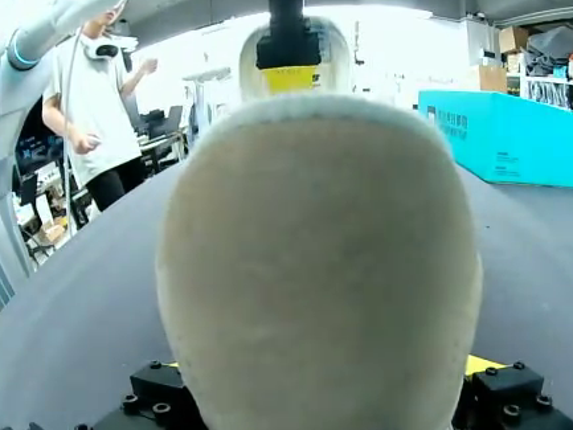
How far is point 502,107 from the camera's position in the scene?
0.916 feet

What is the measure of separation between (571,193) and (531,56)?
3768 mm

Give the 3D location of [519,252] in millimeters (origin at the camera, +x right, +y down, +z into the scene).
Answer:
(195, 26, 173)

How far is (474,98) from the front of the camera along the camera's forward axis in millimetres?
337

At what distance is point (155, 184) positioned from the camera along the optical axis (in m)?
0.55

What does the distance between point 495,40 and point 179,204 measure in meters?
5.54

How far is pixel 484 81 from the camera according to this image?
6.295ft

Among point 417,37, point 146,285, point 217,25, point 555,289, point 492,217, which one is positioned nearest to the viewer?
point 555,289

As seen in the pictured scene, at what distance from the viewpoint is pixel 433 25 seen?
322.2cm

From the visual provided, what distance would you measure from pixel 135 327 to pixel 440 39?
4894 mm

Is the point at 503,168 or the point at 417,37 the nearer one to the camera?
the point at 503,168

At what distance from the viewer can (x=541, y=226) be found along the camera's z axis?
7.95 inches

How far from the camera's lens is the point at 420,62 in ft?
11.11

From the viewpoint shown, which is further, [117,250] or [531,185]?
[531,185]

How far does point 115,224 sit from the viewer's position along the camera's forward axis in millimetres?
368

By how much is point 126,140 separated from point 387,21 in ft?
13.11

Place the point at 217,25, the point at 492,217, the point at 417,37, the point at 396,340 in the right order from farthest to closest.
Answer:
the point at 417,37, the point at 217,25, the point at 492,217, the point at 396,340

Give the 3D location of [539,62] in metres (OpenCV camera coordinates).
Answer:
(2.931, -2.107, 1.984)

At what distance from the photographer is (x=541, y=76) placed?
2024 millimetres

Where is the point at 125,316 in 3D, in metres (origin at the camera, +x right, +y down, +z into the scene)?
(-0.127, 0.070, 0.176)

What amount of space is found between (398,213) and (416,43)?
4615 mm

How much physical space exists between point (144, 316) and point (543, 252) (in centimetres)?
33.2
